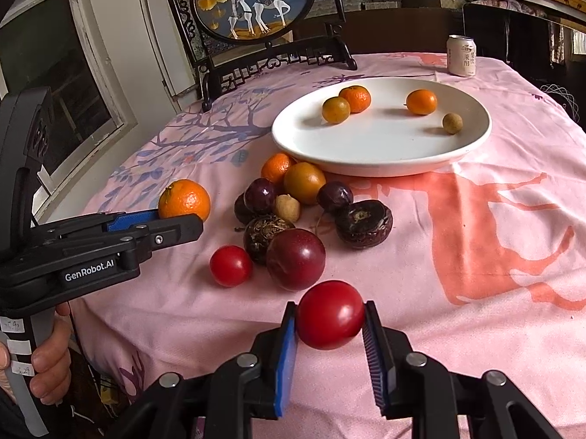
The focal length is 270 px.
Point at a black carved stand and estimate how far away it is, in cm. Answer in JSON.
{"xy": [204, 43], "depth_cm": 123.0}
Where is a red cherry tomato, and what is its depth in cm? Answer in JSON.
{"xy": [330, 314], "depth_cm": 10.6}
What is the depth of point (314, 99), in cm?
35.0
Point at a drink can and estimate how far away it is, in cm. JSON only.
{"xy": [460, 47], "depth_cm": 38.8}
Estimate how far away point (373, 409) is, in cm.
11.3
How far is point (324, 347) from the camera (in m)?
0.108
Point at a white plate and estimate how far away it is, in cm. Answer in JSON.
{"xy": [380, 141], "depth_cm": 27.7}
